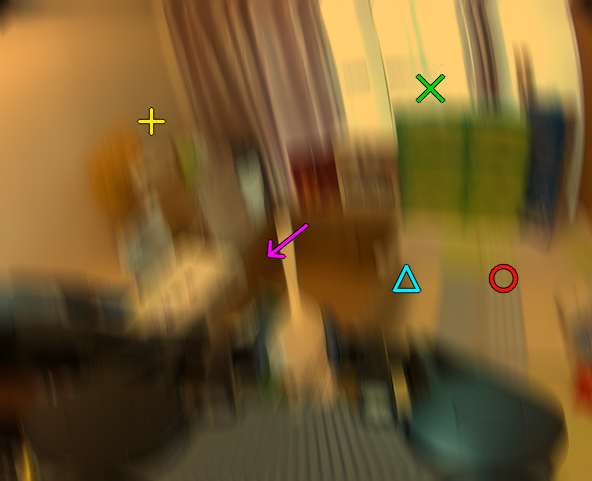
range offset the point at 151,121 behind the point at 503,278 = 1136 mm.
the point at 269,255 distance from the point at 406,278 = 233 mm.
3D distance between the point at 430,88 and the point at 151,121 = 1732 mm.
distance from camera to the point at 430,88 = 1194 mm.
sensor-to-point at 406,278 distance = 432 mm.
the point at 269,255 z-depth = 464 mm.
